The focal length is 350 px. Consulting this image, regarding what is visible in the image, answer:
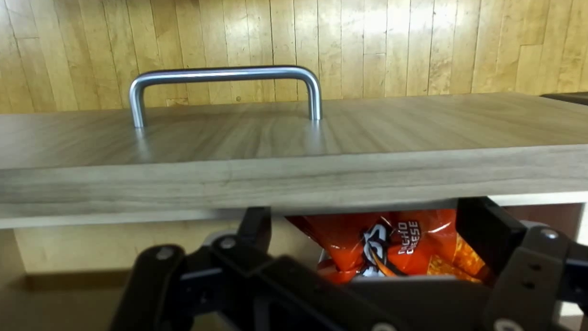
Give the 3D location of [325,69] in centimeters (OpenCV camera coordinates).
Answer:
(8.2, -25.1, 90.2)

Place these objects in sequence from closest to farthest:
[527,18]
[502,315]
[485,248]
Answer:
[502,315], [485,248], [527,18]

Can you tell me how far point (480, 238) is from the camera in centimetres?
13.6

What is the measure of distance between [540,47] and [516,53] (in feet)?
0.20

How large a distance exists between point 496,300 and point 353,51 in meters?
0.88

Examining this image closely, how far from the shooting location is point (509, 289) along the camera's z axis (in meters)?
0.08

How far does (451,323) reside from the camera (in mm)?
77

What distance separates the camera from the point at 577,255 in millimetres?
105

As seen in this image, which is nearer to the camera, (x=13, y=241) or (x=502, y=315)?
(x=502, y=315)

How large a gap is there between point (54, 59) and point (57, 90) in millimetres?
78

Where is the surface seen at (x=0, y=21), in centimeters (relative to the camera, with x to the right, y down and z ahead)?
(-71.9, -35.3, 85.8)

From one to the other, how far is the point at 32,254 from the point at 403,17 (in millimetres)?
879

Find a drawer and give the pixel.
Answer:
(284,183)

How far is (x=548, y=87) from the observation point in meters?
0.93

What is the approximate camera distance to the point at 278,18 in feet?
2.83

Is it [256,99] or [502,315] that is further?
[256,99]

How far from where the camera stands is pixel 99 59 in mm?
888

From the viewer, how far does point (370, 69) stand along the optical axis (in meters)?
0.90
